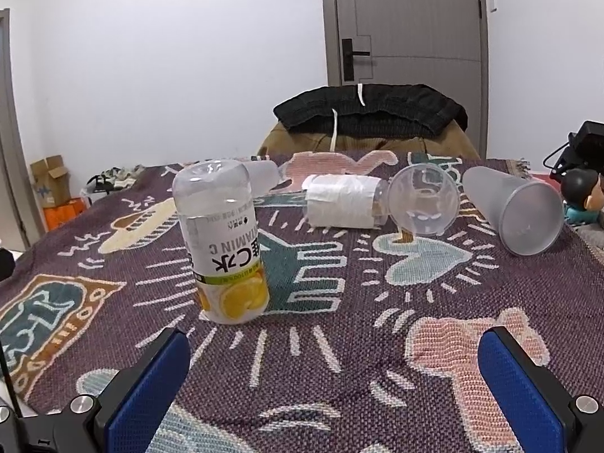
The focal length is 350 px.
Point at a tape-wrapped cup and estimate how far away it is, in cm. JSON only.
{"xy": [356, 202], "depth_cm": 41.0}
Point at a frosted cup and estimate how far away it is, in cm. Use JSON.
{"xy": [518, 204], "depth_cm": 32.8}
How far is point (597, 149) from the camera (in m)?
0.44
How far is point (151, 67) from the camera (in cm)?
172.9
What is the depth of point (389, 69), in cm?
169.0
